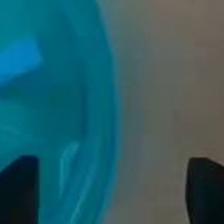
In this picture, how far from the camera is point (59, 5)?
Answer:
I'd estimate 165 mm.
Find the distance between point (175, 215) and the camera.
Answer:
Maybe 157 mm.
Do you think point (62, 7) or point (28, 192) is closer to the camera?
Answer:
Looks like point (28, 192).
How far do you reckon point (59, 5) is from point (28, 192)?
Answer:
About 92 mm apart.
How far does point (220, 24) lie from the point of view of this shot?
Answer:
That's 142 mm.
